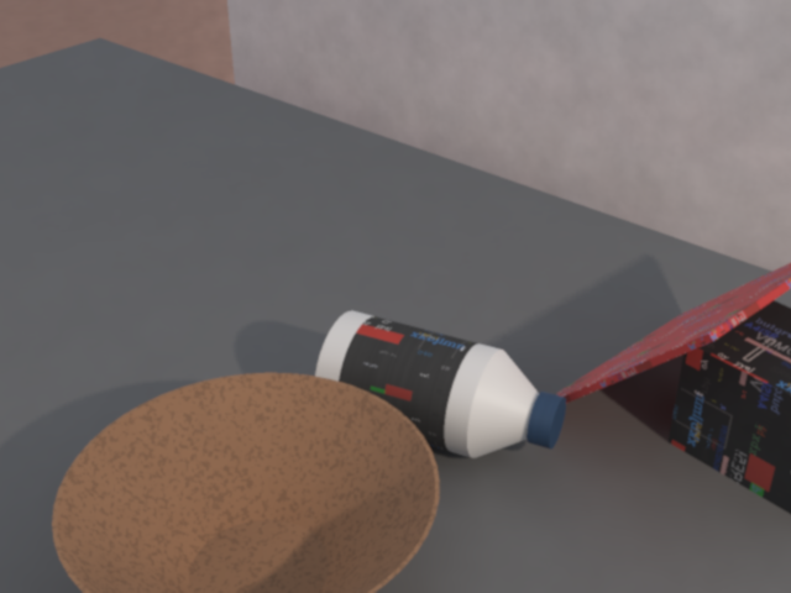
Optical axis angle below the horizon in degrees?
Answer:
33°
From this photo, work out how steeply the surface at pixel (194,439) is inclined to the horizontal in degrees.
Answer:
47°
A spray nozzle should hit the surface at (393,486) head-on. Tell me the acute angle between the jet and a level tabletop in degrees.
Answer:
43°
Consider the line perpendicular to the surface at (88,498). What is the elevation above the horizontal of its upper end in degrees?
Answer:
42°
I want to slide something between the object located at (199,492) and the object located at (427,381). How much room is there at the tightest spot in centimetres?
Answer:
2.3 cm
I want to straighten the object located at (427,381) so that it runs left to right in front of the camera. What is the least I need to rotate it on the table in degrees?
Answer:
26°
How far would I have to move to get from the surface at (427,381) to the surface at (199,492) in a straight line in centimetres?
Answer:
13.4 cm
